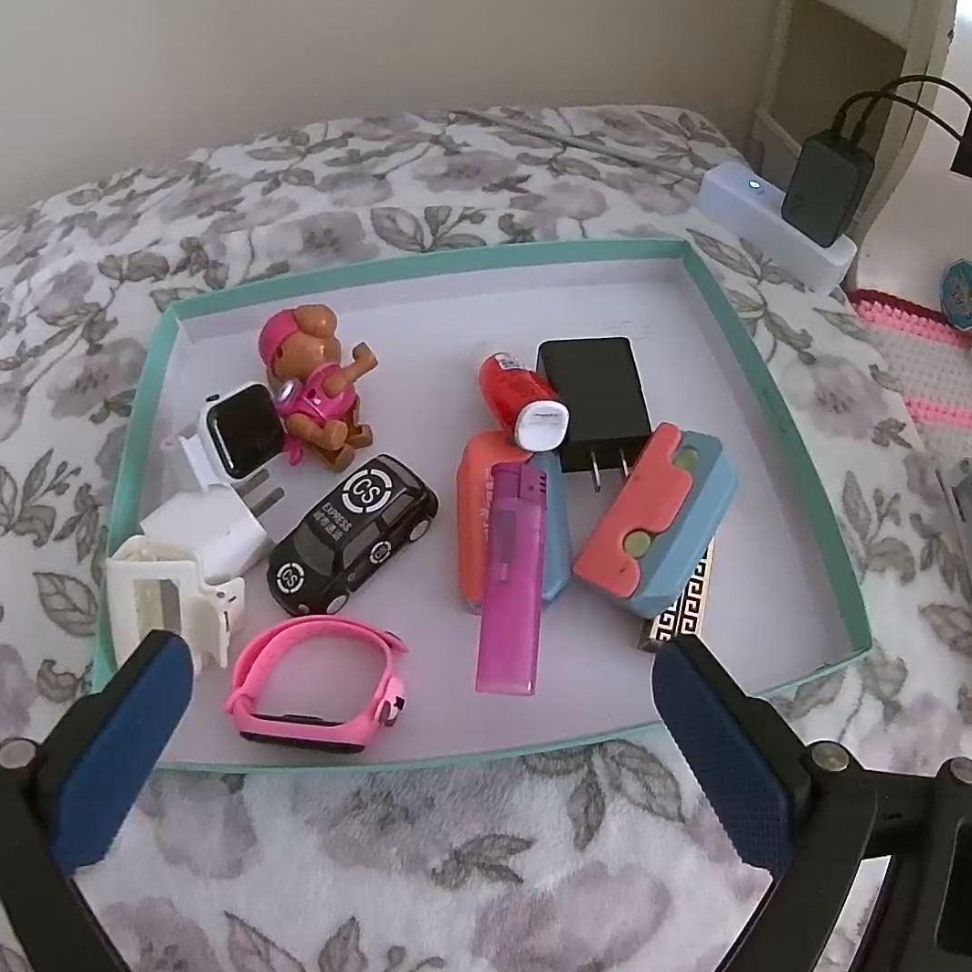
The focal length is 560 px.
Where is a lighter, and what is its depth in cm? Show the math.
Pixel: (507, 586)
Opposite edges: (484, 576), (541, 580)
Size in pixels = sqrt((541 - 484)**2 + (580 - 576)**2) = 57 px
Real size ~ 1.9 cm
Depth = focal length * real size / size in pixels = 560 * 1.9 / 57 = 18.7 cm
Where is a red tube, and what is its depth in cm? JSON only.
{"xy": [515, 395], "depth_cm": 20.3}
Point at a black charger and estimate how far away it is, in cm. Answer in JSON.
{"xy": [595, 400], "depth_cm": 21.8}
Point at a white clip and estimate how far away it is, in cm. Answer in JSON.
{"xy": [162, 592], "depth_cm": 18.2}
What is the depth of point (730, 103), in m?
0.432
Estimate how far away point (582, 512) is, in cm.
22.1
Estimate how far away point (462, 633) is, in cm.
20.4
